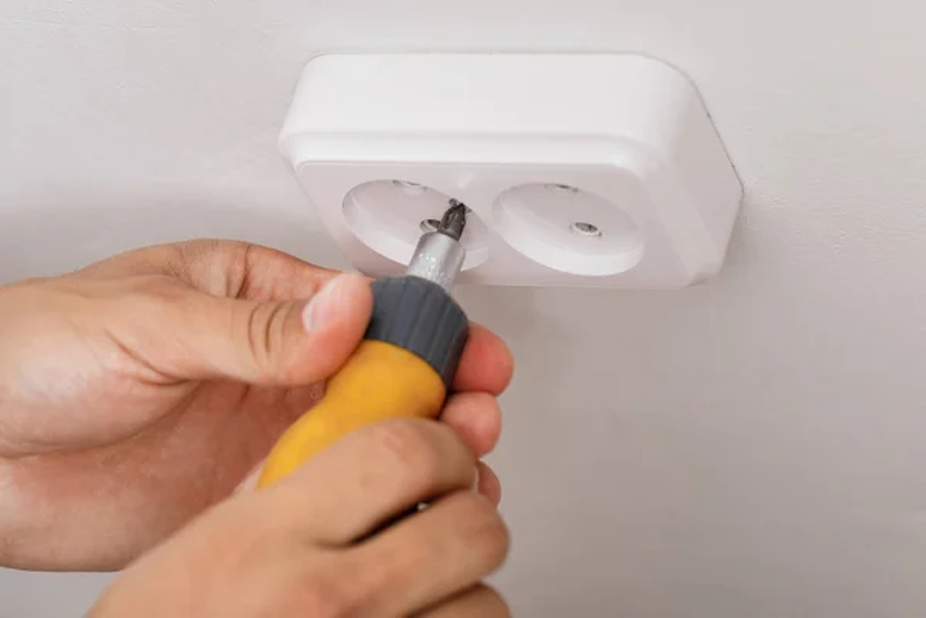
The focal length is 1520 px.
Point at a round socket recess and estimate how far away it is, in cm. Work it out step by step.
Pixel: (568, 229)
Edge pixels: (493, 207), (642, 252)
Span in the image = √((642 − 493)² + (252 − 207)²) = 156 px
Actual span ≈ 3.9 cm
Distance from the camera = focal length × actual span ÷ span in the image = 1520 × 3.9 ÷ 156 = 38.0 cm
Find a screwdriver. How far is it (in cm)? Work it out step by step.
Pixel: (391, 354)
Edge pixels: (270, 484), (465, 206)
Span in the image = √((465 − 270)² + (484 − 206)²) = 340 px
Actual span ≈ 8.0 cm
Distance from the camera = focal length × actual span ÷ span in the image = 1520 × 8.0 ÷ 340 = 35.8 cm
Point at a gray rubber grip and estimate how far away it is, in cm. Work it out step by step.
Pixel: (420, 322)
Edge pixels: (372, 283), (460, 356)
Span in the image = √((460 − 372)² + (356 − 283)²) = 114 px
Actual span ≈ 2.7 cm
Distance from the camera = focal length × actual span ÷ span in the image = 1520 × 2.7 ÷ 114 = 36.0 cm
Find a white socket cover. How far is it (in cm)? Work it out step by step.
Pixel: (516, 164)
Edge pixels: (280, 136), (738, 196)
Span in the image = √((738 − 280)² + (196 − 136)²) = 462 px
Actual span ≈ 10.9 cm
Distance from the camera = focal length × actual span ÷ span in the image = 1520 × 10.9 ÷ 462 = 35.9 cm
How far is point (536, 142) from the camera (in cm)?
34.4
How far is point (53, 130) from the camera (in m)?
0.418
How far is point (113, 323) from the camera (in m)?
0.411
